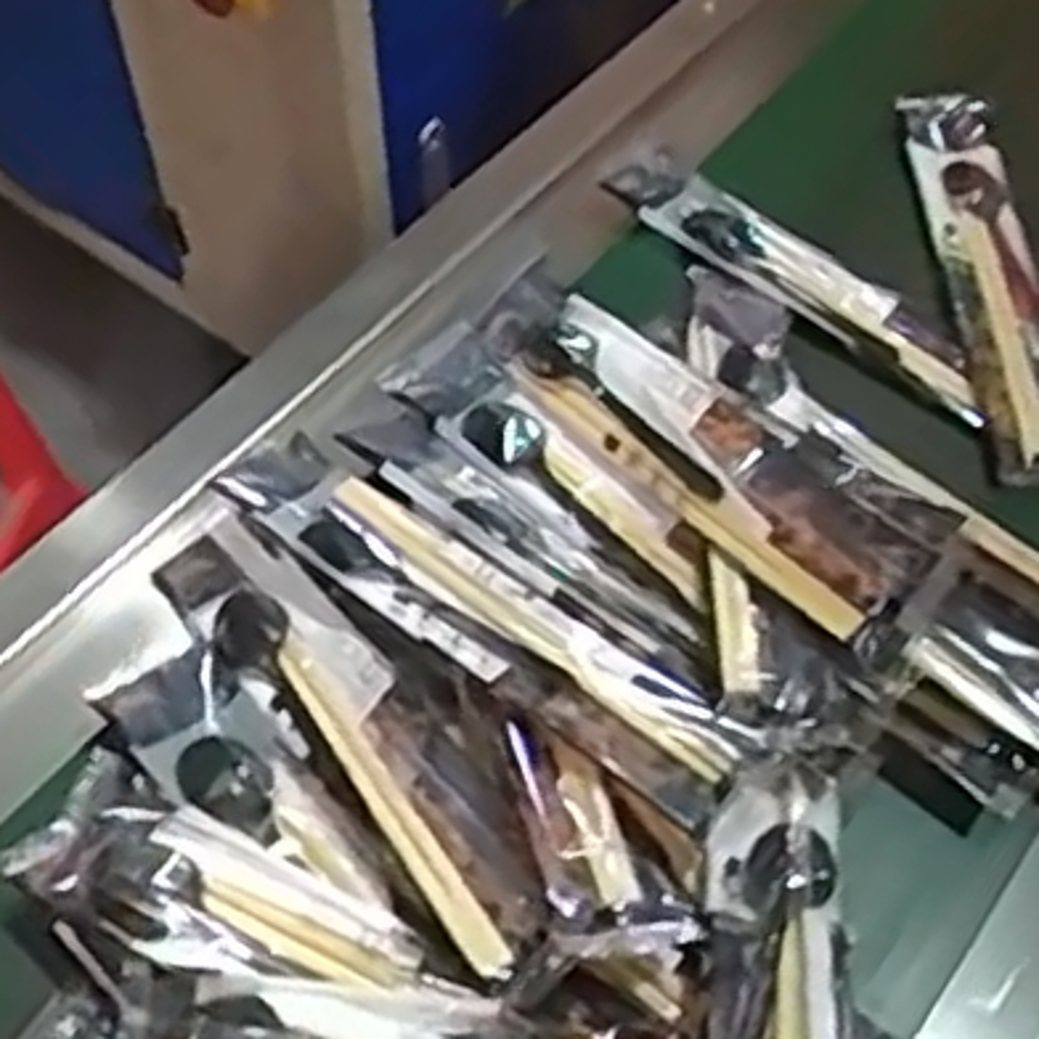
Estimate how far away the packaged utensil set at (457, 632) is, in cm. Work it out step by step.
Edge pixels: (242, 454), (724, 789)
Real span ~ 21.5 cm
Apparent span = sqrt((724 - 242)**2 + (789 - 454)**2) = 587 px
Focal length ~ 1550 px
Depth = focal length * real span / apparent span = 1550 * 21.5 / 587 = 56.8 cm
